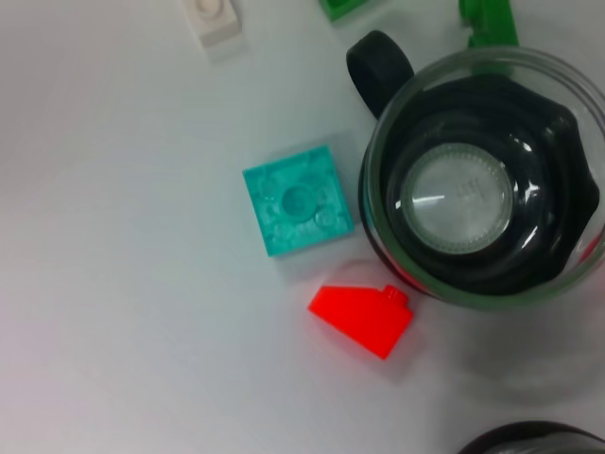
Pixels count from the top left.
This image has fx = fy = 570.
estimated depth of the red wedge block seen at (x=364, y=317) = 0.204 metres
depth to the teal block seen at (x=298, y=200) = 0.209 metres
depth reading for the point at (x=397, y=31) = 0.218 metres
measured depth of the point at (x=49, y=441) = 0.207 metres
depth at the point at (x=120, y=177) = 0.213 metres
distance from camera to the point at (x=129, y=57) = 0.216 metres
